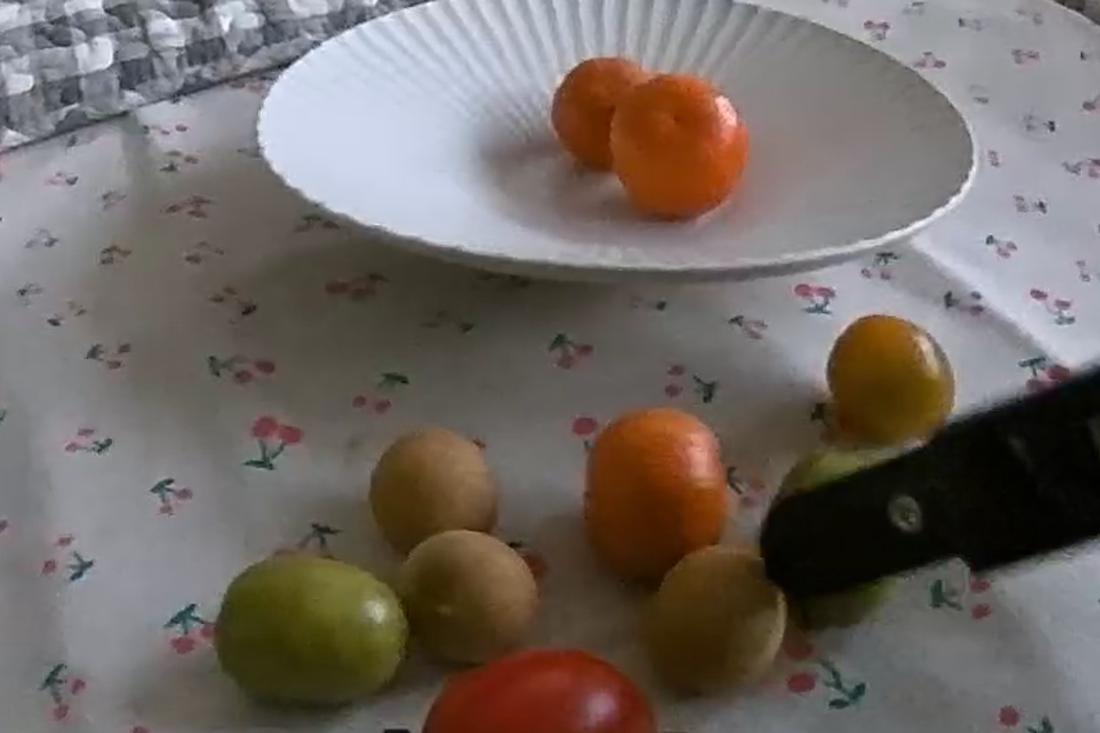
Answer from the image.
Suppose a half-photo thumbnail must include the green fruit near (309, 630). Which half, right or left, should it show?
left
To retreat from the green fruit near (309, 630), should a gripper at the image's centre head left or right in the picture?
right
